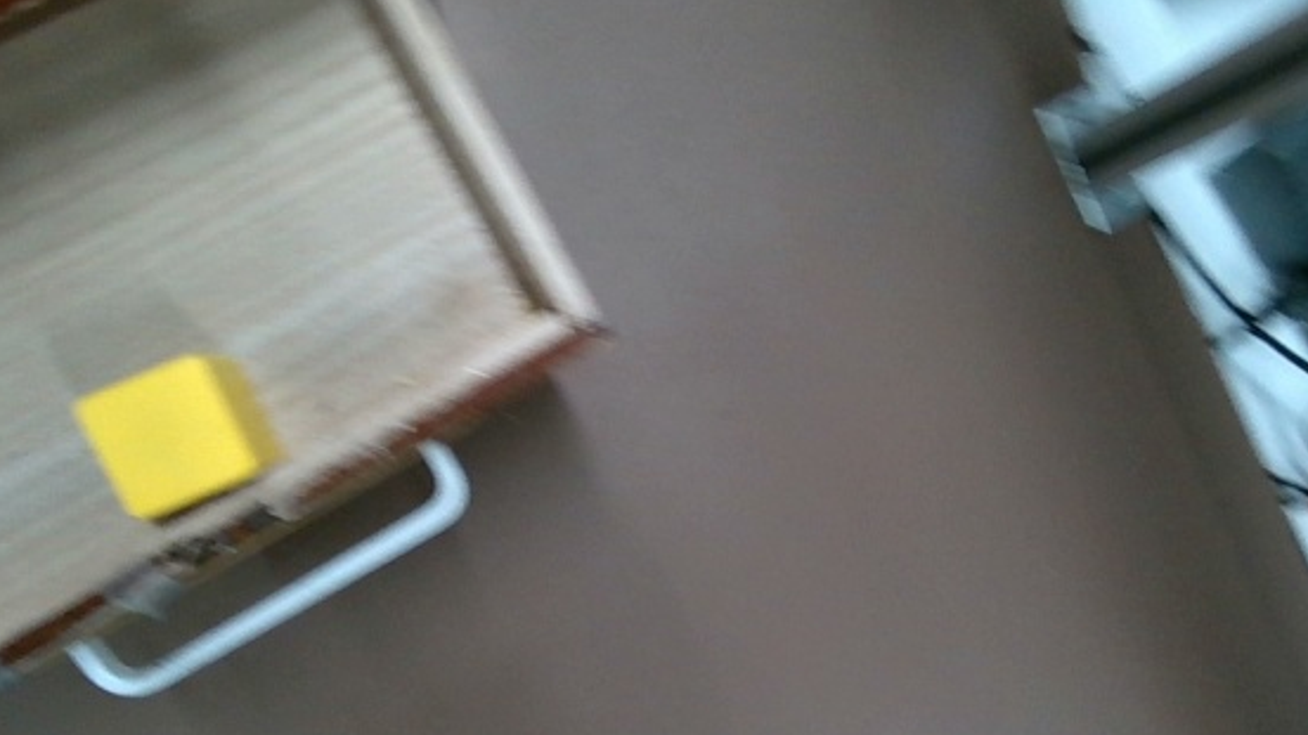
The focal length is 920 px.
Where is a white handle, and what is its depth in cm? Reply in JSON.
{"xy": [128, 679], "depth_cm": 47.3}
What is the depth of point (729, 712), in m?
0.541
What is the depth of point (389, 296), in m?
0.387
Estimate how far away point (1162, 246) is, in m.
0.570
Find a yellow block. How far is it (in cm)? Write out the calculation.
Position in the image: (180, 431)
Edge pixels: (104, 469), (252, 395)
Span in the image = sqrt((252 - 104)^2 + (469 - 395)^2) = 165 px
True span: about 5.9 cm
Distance = focal length * true span / span in the image = 920 * 5.9 / 165 = 32.9 cm
